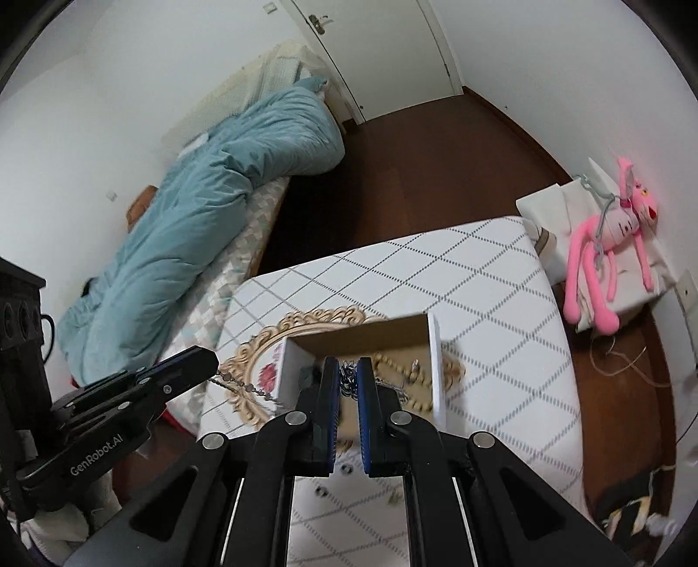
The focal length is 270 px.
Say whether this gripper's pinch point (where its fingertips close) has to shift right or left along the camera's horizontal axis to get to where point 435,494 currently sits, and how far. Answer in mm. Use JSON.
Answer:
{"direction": "right", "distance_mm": 18}

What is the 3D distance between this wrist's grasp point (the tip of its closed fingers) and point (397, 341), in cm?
19.8

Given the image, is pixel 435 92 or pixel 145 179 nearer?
pixel 435 92

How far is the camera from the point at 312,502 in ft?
0.87

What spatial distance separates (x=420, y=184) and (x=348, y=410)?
46.14 inches

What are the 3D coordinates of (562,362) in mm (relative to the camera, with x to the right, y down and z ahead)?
(243, 75, 226)

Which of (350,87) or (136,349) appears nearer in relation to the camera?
(136,349)

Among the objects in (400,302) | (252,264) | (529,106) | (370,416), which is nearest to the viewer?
(370,416)

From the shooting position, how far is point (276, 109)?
3.631 feet

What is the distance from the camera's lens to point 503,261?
0.33 metres

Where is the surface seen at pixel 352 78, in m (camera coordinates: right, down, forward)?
(0.040, -1.678, 1.572)

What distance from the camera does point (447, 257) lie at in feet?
1.22

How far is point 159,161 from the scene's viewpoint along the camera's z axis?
1885 mm

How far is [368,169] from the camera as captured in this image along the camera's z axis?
1.46m

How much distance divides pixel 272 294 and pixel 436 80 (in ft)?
7.05

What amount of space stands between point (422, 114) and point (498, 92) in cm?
69.2

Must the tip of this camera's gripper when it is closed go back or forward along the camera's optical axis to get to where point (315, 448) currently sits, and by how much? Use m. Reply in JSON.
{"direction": "back", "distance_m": 0.063}

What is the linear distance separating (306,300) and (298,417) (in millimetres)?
379

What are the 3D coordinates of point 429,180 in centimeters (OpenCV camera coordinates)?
(39.9, -56.3, 118.0)

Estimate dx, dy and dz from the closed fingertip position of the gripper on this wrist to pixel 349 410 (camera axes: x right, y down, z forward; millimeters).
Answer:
(2, 106, 186)

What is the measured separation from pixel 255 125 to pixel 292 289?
1050 millimetres

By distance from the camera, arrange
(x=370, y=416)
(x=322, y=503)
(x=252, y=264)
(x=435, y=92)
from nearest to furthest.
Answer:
1. (x=370, y=416)
2. (x=322, y=503)
3. (x=252, y=264)
4. (x=435, y=92)

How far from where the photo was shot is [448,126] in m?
1.39

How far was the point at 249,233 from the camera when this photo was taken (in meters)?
0.70

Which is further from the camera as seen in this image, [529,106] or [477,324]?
[529,106]

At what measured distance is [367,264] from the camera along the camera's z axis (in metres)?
0.43

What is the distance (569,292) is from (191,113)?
268.1 cm
